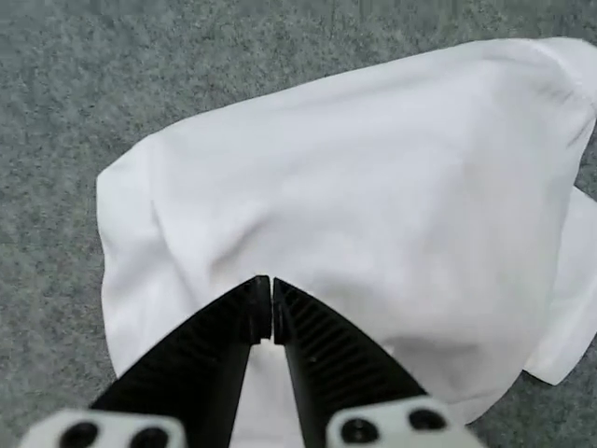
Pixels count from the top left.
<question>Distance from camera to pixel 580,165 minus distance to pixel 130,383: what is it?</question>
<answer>0.157 m</answer>
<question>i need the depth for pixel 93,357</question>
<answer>0.229 m</answer>
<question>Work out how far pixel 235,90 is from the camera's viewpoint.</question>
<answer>0.245 m</answer>
